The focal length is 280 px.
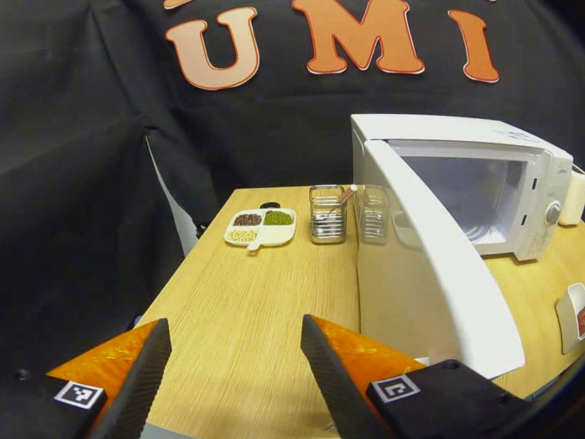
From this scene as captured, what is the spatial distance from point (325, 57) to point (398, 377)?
0.840 m

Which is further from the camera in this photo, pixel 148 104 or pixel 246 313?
pixel 148 104

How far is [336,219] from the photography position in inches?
22.42

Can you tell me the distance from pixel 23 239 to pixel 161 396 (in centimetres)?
53.3

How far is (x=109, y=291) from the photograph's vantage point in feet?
2.295

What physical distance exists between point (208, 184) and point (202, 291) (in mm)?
685

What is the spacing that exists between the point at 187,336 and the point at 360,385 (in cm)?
35.2

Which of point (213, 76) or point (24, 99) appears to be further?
point (213, 76)

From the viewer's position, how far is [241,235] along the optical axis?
1.951 ft

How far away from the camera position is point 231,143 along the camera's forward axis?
88.8 centimetres

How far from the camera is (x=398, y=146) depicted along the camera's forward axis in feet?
1.179

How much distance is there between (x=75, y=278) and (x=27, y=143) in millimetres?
451

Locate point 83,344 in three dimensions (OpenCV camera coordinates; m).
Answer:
(-0.605, 0.463, 0.559)

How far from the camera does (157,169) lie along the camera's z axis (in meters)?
0.935

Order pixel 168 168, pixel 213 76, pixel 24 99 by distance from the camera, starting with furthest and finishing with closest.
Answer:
pixel 168 168
pixel 213 76
pixel 24 99

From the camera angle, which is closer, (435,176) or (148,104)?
(435,176)

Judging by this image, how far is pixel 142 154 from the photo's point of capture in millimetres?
837

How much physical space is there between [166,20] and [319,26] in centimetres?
50.3

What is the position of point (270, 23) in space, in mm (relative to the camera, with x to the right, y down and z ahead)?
(-18, -653, 600)

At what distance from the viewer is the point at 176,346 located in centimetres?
33.3

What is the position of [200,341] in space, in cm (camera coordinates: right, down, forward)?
(-12.5, 20.9, 34.7)

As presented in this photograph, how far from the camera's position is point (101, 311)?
0.659 metres

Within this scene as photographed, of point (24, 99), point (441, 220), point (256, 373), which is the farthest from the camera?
point (24, 99)
